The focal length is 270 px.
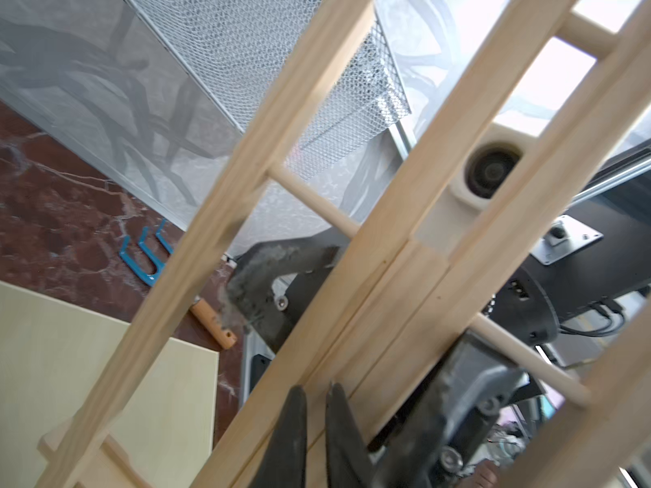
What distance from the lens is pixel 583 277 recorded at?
0.560 meters

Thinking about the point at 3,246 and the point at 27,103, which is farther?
the point at 27,103

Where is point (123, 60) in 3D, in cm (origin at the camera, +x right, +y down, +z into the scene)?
(-26.3, -22.4, 34.6)

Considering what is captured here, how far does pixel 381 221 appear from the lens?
0.093 meters

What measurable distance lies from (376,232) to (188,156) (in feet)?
1.449

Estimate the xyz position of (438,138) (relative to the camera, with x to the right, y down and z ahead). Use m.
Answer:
(0.035, -0.031, 0.086)

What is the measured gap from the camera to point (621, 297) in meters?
0.524

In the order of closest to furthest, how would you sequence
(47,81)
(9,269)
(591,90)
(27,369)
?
1. (591,90)
2. (27,369)
3. (9,269)
4. (47,81)

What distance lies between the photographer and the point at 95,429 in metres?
0.127

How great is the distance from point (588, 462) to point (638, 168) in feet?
2.403

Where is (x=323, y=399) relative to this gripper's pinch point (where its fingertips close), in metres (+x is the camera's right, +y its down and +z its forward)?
(0.002, 0.003, 0.005)

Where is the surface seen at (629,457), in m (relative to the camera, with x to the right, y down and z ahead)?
(0.092, 0.061, 0.087)

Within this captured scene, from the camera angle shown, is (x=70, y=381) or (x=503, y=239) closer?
(x=503, y=239)

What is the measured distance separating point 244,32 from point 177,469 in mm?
476

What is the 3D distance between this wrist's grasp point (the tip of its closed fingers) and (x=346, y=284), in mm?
38

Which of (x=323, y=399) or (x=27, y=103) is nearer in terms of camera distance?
(x=323, y=399)

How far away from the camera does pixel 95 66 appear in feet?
1.128

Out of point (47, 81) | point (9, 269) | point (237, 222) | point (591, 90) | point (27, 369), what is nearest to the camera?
point (591, 90)

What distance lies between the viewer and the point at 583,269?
1.852 ft

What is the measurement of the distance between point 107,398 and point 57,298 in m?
0.206

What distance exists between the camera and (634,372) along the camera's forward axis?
3.44 inches

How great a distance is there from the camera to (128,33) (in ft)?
1.082

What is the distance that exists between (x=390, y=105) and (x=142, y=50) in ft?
1.108

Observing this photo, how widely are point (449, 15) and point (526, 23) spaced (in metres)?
0.388

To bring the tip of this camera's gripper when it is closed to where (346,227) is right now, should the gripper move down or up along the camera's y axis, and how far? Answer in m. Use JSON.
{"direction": "up", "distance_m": 0.056}

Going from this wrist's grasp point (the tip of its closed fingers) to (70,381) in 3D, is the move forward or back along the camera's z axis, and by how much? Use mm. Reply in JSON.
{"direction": "forward", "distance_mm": 137}

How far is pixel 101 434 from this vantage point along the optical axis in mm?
130
